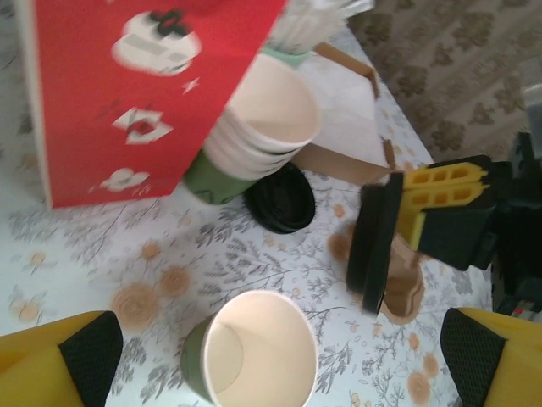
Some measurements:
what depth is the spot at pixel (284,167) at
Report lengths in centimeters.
40.4
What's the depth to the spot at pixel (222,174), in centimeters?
29.0
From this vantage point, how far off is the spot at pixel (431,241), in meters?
0.210
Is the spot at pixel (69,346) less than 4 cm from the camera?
No
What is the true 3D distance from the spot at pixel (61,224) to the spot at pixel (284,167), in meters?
0.239
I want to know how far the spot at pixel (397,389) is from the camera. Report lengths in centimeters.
40.0
